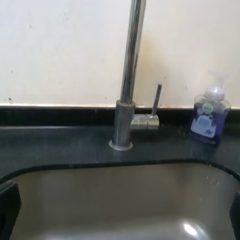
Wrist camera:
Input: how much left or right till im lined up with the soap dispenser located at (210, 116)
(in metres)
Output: 0.183 metres right
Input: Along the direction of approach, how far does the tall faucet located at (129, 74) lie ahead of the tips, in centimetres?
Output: 31.5 centimetres
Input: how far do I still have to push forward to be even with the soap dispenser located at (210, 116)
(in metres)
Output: 0.365 metres
